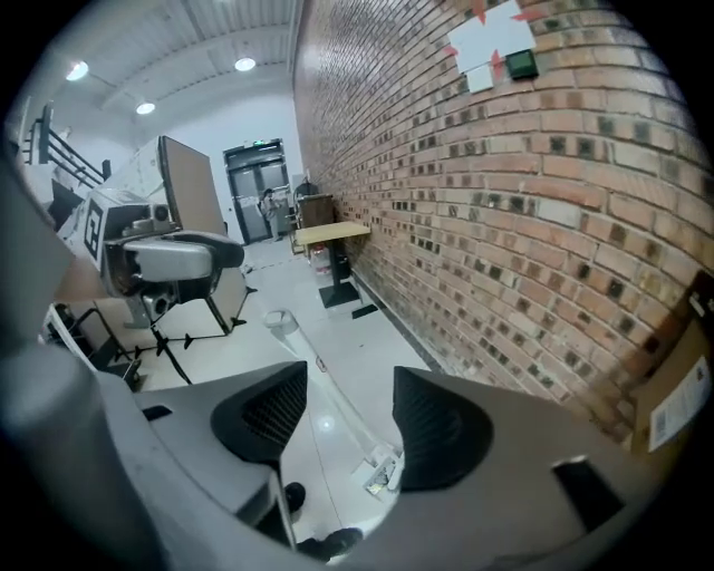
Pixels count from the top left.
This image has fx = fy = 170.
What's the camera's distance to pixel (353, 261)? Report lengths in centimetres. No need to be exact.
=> 212cm
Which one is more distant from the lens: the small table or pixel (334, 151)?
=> pixel (334, 151)
